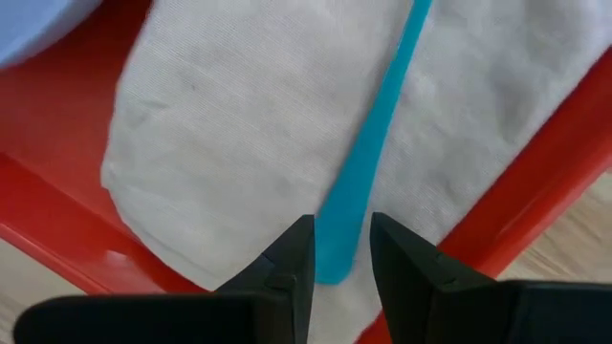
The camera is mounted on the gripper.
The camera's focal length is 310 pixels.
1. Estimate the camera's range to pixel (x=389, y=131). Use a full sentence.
Pixel (x=389, y=131) appears at a camera distance of 108 millimeters.
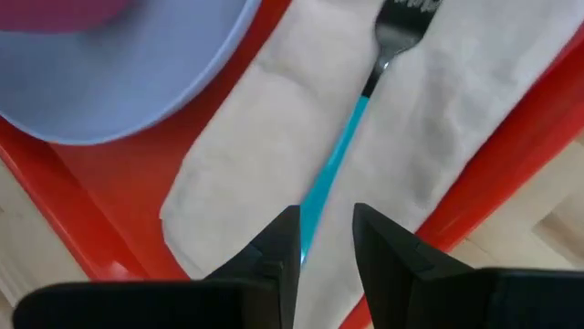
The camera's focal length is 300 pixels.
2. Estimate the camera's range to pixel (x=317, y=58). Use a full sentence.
Pixel (x=317, y=58) appears at a camera distance of 161 millimeters.
